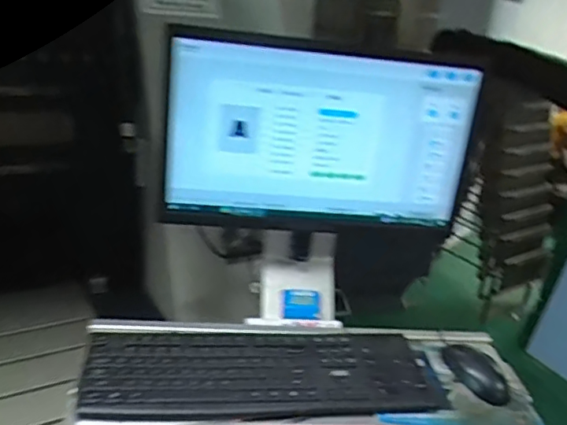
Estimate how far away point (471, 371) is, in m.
0.791
